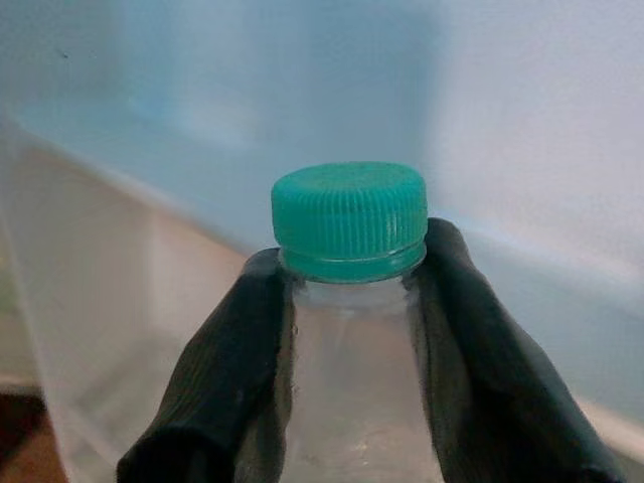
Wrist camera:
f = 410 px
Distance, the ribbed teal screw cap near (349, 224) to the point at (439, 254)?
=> About 2.1 cm
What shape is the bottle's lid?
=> A short, round cylinder
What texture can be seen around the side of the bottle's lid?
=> The side of the lid is covered in fine vertical ridges.
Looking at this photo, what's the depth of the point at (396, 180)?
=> About 7.4 cm
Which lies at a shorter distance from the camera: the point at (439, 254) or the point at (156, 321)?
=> The point at (439, 254)
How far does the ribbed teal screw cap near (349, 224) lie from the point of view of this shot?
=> About 7.0 cm
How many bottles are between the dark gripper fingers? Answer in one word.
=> One
